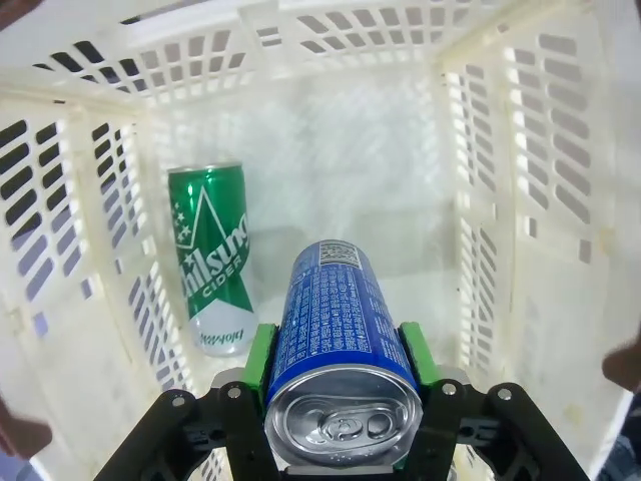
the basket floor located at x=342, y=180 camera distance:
26.3 cm
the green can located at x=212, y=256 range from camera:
22.5 cm
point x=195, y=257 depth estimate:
22.4 cm
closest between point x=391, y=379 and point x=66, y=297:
point x=391, y=379
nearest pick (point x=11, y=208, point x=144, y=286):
point x=11, y=208
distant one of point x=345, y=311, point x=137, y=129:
point x=137, y=129
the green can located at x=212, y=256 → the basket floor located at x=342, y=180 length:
10.7 cm
